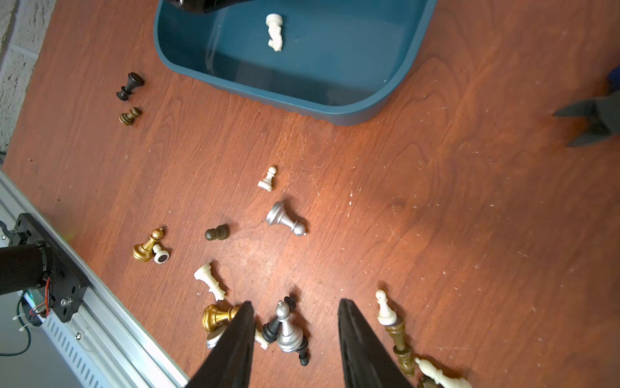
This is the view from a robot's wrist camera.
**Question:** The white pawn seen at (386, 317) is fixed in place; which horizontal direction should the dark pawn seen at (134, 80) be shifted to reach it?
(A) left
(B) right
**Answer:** B

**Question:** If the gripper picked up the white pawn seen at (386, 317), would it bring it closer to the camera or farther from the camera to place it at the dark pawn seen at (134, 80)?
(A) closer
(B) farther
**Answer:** B

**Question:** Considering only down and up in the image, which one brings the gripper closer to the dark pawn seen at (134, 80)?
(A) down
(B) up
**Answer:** B

